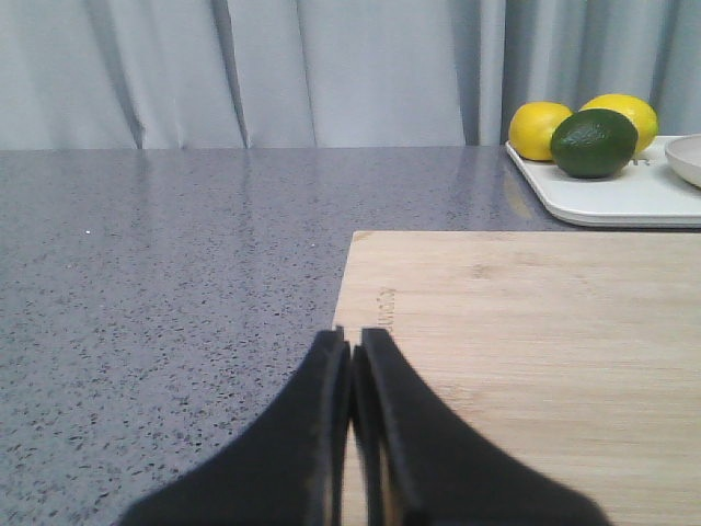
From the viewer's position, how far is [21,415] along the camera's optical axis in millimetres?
236

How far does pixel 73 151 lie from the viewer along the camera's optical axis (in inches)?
27.85

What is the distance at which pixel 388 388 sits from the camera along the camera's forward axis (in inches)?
3.57

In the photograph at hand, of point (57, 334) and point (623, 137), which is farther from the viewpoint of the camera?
point (623, 137)

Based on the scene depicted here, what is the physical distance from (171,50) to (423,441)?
2.178 feet

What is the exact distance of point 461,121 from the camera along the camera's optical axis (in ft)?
2.218

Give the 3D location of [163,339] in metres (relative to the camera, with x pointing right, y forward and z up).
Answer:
(-0.100, 0.289, -0.054)

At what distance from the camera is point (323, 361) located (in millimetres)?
104

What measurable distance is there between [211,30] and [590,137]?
43.5cm

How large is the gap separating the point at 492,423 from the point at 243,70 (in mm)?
552

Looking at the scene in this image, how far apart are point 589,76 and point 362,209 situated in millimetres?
425

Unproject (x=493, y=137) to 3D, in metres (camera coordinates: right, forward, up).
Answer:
(0.180, 0.684, 0.128)

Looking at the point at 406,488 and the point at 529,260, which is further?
the point at 529,260

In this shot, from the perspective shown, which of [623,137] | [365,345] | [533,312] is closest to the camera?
[365,345]

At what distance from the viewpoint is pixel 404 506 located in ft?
0.199

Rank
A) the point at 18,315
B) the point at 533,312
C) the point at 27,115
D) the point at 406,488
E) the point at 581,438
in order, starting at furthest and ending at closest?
the point at 27,115 > the point at 18,315 > the point at 533,312 > the point at 581,438 > the point at 406,488

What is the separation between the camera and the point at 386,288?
298 mm

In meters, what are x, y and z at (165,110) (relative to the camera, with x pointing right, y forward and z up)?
(-0.234, 0.680, 0.162)

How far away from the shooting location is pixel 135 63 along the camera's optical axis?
2.153 feet

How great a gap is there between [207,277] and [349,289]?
0.361 feet

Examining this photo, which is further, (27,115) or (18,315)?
(27,115)

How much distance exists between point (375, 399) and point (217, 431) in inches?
6.02

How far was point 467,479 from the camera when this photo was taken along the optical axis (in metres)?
0.064
